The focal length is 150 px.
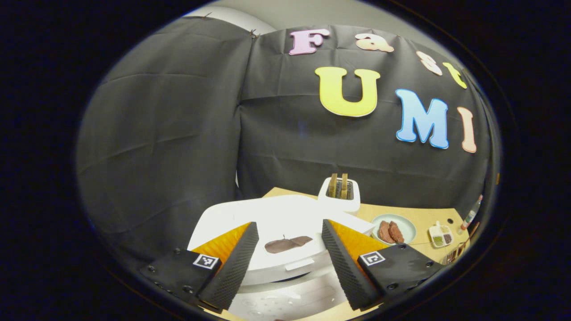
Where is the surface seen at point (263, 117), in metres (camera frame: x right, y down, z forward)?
(-0.144, -0.319, 0.820)

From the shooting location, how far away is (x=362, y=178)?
68.4 centimetres

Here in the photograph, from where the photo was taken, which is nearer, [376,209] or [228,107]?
[376,209]

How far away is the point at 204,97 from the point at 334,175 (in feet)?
2.643

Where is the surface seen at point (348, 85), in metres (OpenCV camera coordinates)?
(0.330, -0.473, 0.606)

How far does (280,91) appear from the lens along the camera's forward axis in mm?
753

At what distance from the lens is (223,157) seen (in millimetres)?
810

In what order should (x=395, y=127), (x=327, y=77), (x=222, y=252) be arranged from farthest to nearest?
(x=327, y=77) → (x=395, y=127) → (x=222, y=252)

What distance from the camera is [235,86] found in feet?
2.512

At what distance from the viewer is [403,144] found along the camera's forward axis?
1.782ft

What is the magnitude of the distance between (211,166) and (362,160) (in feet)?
2.747

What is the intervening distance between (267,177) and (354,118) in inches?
25.58

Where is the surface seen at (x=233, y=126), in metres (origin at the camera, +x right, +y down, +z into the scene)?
(-0.338, -0.262, 0.838)

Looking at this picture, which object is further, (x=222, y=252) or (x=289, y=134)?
(x=289, y=134)

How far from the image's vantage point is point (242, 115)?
0.871 metres

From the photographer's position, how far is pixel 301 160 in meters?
0.796

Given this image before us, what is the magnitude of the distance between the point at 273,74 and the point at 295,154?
0.615 metres

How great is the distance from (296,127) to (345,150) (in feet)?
0.988

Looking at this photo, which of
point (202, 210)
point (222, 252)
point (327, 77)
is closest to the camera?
point (222, 252)

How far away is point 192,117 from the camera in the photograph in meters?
0.606

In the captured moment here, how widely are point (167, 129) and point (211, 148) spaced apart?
29.3cm

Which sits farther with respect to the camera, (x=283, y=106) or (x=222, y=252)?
(x=283, y=106)

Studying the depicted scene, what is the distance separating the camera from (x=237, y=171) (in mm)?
1024
